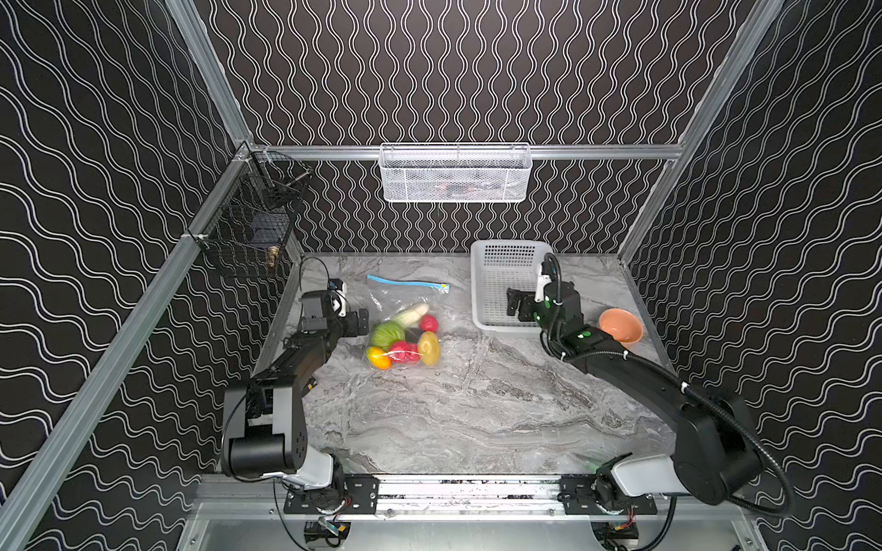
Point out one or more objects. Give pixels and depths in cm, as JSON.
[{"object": "green cabbage", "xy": [387, 331], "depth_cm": 92.0}, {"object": "clear zip top bag", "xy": [407, 325], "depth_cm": 101.9}, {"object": "red yellow mango", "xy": [375, 357], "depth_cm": 87.8}, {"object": "white daikon radish", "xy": [407, 317], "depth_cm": 101.6}, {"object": "yellow potato", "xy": [429, 343], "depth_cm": 91.2}]
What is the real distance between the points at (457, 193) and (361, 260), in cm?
47.4
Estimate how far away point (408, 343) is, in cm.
92.2
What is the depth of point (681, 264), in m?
0.970
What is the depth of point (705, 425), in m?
0.430
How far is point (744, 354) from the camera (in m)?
0.752
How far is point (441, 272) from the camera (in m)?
1.188
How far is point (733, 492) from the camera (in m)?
0.430
